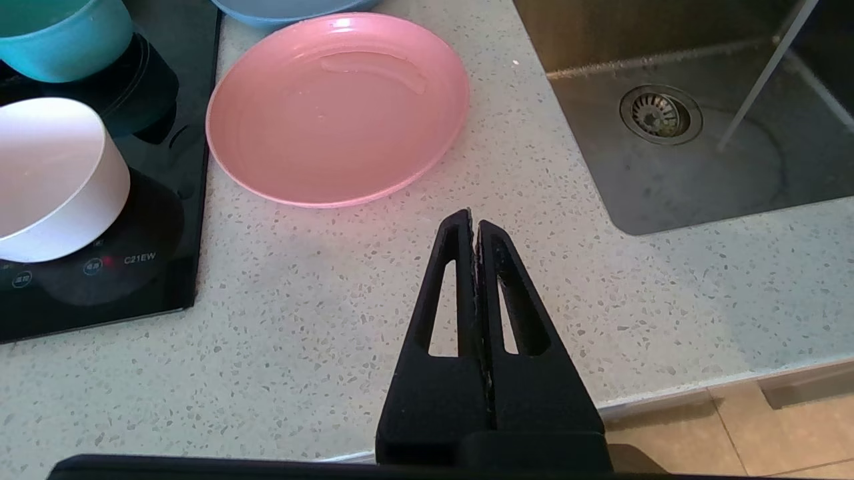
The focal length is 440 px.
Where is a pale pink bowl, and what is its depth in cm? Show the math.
Location: (339, 105)
Endpoints: (208, 143), (467, 78)
Span in the image = √((467 - 208)² + (143 - 78)²) = 267 px
True span ≈ 19.8 cm
Depth = focal length × true span / span in the image = 440 × 19.8 / 267 = 32.6 cm
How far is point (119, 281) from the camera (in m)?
0.288
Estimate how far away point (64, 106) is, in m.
0.314
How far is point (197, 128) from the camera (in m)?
0.351
